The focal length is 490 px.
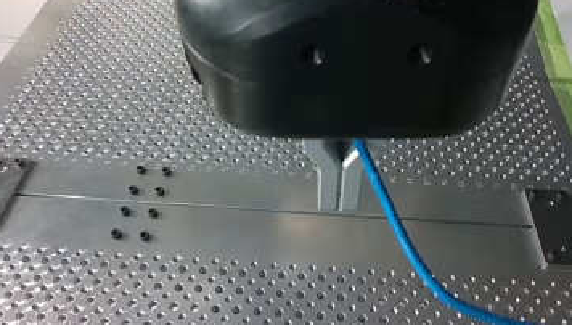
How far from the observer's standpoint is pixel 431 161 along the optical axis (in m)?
0.589

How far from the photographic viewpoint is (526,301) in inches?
18.34

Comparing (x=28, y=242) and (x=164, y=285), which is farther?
(x=28, y=242)

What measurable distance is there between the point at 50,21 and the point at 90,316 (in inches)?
20.68

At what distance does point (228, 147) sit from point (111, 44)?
11.28 inches

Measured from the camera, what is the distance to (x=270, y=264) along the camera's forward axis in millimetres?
495

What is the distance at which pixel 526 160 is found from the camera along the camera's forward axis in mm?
589

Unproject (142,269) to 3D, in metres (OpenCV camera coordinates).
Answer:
(-0.145, 0.108, 0.498)

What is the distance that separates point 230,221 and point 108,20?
17.59 inches

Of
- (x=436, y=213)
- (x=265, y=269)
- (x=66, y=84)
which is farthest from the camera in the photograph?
(x=66, y=84)

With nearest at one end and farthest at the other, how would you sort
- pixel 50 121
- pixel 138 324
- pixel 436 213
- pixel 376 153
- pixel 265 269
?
1. pixel 138 324
2. pixel 265 269
3. pixel 436 213
4. pixel 376 153
5. pixel 50 121

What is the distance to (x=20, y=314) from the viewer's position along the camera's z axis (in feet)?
1.527

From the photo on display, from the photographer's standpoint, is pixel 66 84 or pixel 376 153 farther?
pixel 66 84

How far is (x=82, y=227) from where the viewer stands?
0.529 metres

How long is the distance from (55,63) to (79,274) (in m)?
0.362

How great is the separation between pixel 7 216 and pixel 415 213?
44.5cm

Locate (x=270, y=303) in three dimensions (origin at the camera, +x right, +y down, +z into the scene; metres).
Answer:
(-0.015, 0.136, 0.471)

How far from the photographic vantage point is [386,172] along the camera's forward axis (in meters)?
0.577

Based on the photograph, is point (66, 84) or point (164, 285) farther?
point (66, 84)

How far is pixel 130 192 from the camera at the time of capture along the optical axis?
1.830 feet

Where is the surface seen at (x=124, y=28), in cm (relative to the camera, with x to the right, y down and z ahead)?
(-25.1, -20.9, 77.9)

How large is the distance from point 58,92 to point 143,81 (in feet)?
0.367

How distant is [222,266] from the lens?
495 millimetres
